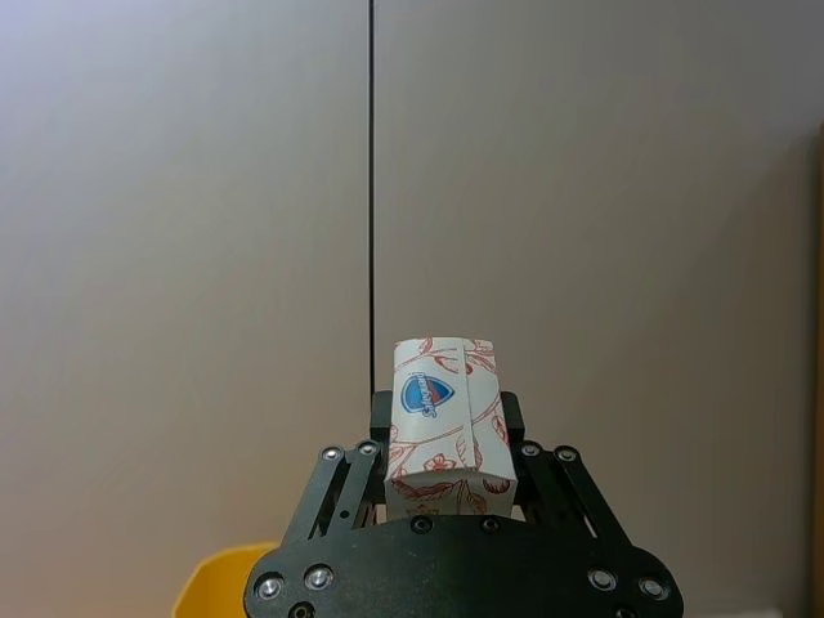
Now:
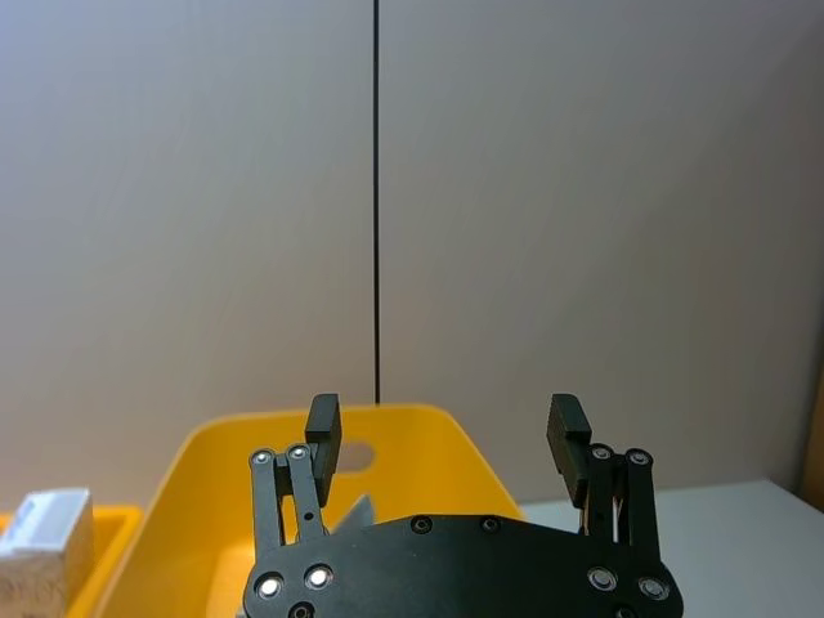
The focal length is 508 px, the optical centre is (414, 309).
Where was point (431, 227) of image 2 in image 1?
hidden
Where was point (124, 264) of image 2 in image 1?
[148, 406]
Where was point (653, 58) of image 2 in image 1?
[615, 216]
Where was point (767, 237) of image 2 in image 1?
[740, 367]
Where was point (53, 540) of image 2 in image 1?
out of view
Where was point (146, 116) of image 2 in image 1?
[175, 280]
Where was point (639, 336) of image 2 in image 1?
[624, 464]
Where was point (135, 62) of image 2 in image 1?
[170, 237]
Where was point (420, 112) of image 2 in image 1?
[410, 269]
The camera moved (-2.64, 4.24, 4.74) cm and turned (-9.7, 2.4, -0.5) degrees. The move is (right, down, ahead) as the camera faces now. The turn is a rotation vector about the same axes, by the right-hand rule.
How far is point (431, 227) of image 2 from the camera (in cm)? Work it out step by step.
Same point in image 1: hidden, so can't triangulate
Depth ≈ 41.9 cm
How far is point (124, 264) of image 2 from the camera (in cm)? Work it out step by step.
Same point in image 1: (148, 406)
Lens distortion: small
Corrected for the turn = (148, 406) rotated by (9.7, -2.4, 0.5) degrees = (125, 318)
Shift in y = 318 - 264 = 54 px
Pixels from centre = 318 - 309 = 9 px
Depth = (focal length · move down - pixels from centre · move ahead) / shift = (508 · 4.24 - 9 · 4.74) / 54 = (2153.92 - 42.66) / 54 = 2111.26 / 54 = 39.1 cm
